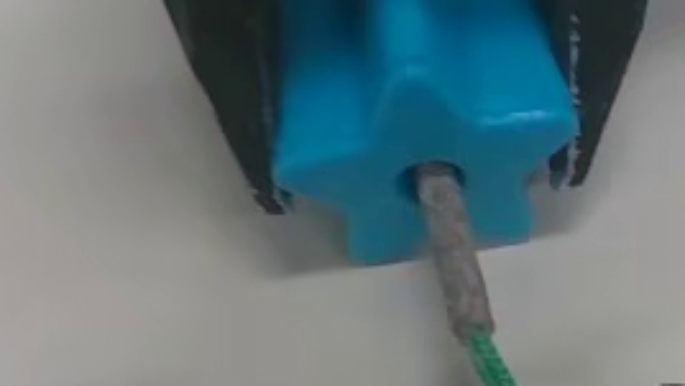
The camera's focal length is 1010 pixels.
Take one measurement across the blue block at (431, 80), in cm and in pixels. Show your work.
Physical size: about 3.1 cm
Opposite edges: (286, 74), (567, 87)
Size in the image = sqrt((567 - 286)^2 + (87 - 74)^2) = 281 px
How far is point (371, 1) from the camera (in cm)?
10.8
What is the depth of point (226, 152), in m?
0.131
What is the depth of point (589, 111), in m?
0.107
